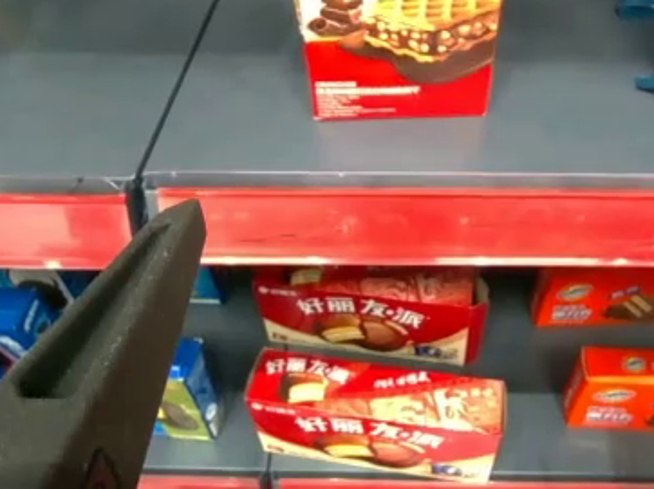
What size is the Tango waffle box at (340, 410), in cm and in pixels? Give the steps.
True span ≈ 23.1 cm
Endpoints: (247, 398), (501, 433)
Span in the image = √((501 − 247)² + (433 − 398)²) = 256 px
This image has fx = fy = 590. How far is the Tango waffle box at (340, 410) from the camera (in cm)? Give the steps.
Distance from the camera = focal length × true span ÷ span in the image = 590 × 23.1 ÷ 256 = 53.2 cm
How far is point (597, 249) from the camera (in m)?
0.298
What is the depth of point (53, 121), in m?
0.326
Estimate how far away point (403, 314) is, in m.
0.626
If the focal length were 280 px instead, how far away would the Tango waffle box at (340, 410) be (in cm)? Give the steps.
Distance from the camera = focal length × true span ÷ span in the image = 280 × 23.1 ÷ 256 = 25.3 cm
